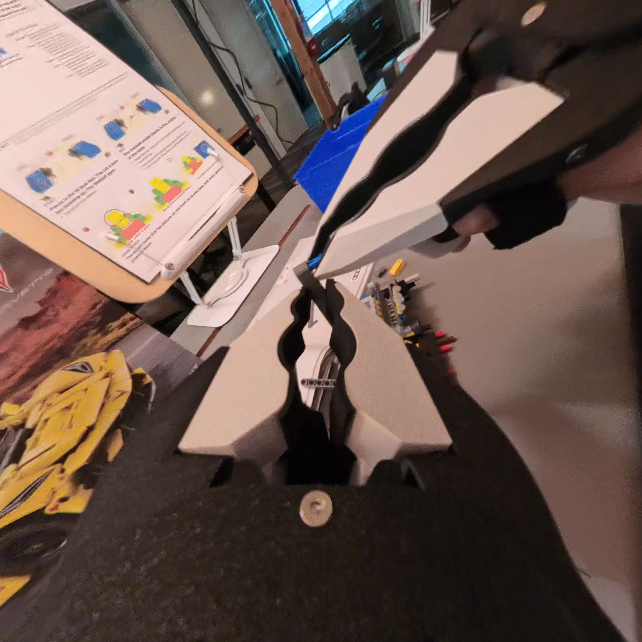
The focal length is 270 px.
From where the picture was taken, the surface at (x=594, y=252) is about 23 centimeters away.
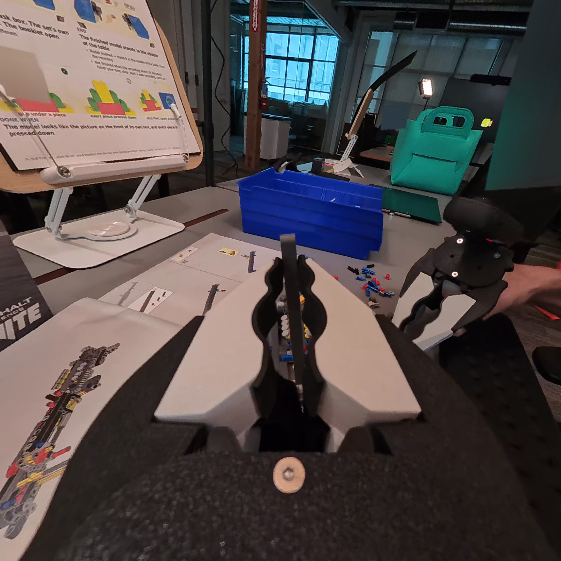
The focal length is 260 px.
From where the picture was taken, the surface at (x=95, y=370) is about 25 centimeters away.
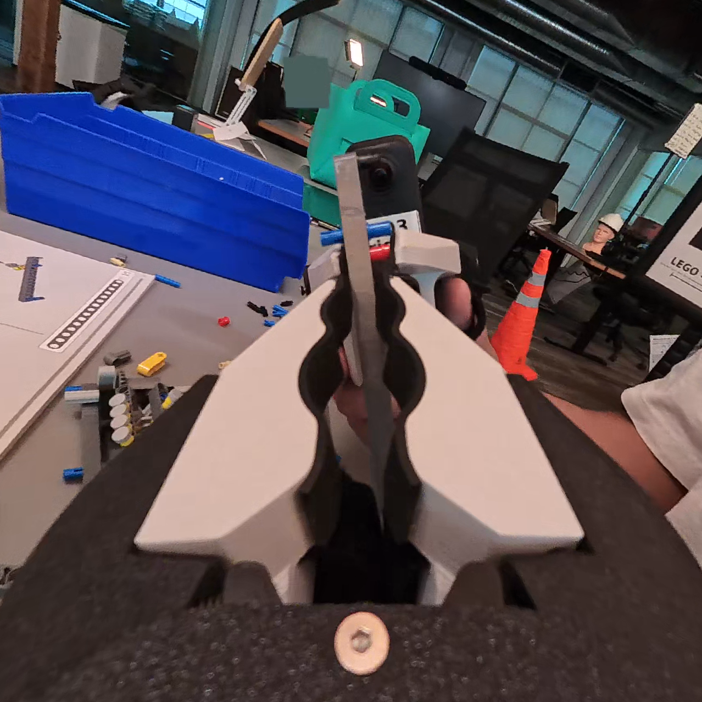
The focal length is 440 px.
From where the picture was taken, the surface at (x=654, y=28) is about 435 centimeters away.
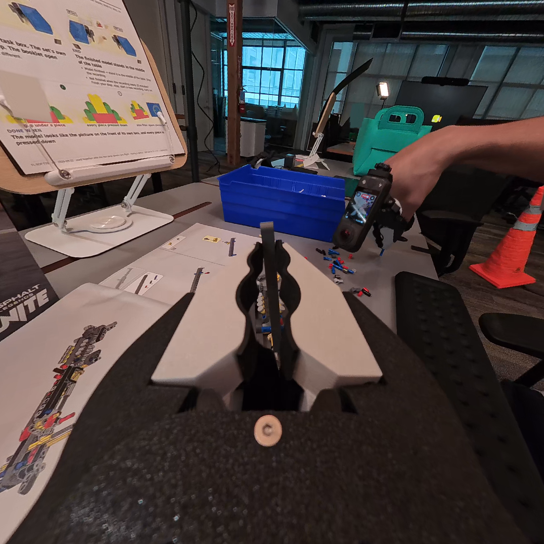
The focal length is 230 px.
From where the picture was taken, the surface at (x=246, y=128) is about 495 centimeters away.
